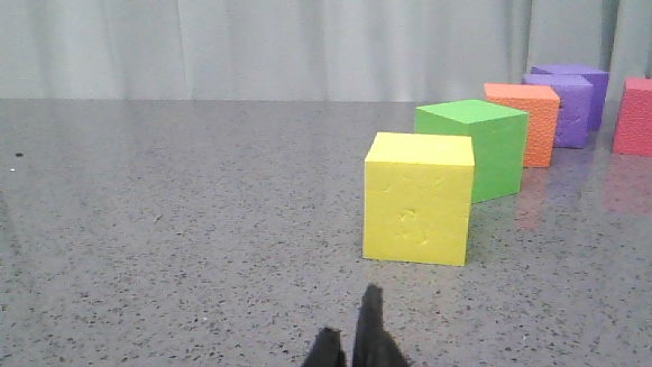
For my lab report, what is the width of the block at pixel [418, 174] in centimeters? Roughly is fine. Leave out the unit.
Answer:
6
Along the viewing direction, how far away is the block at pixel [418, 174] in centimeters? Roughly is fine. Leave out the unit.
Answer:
30
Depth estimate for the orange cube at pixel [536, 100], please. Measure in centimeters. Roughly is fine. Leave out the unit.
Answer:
46
